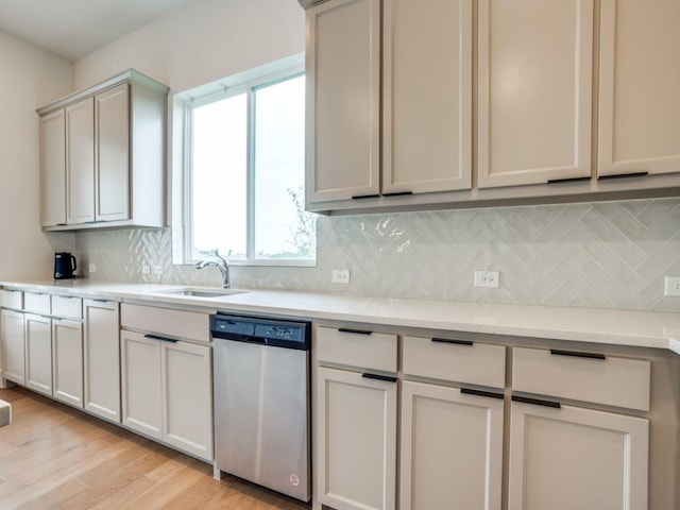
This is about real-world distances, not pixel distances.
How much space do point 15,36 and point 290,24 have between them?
2870 millimetres

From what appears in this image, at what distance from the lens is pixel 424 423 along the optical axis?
139cm

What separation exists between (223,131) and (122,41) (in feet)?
5.04

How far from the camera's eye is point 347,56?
1.84 m

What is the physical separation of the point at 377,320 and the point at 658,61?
1402 millimetres

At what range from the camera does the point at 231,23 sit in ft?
8.63

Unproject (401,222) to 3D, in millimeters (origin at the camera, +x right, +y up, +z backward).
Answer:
(355, 188, -2045)

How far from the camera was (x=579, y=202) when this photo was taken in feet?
5.32

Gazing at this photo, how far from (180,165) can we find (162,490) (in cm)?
236

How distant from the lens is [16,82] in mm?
3297

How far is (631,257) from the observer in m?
1.55

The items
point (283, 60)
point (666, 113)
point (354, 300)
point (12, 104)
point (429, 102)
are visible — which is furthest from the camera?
point (12, 104)

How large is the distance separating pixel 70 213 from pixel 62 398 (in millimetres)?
1631

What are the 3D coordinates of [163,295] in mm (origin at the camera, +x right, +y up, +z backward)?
(-1042, -241, -2070)

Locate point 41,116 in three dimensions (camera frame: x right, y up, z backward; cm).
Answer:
(-291, 135, -343)

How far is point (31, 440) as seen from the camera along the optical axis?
7.61 ft

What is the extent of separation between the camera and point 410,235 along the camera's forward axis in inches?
79.4

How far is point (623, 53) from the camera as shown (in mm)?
1313

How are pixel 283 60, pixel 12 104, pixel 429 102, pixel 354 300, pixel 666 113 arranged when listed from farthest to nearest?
pixel 12 104
pixel 283 60
pixel 354 300
pixel 429 102
pixel 666 113

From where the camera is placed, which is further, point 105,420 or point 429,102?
point 105,420

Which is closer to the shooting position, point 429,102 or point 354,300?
point 429,102

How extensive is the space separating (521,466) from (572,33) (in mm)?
1639

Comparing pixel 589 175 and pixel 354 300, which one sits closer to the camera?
pixel 589 175
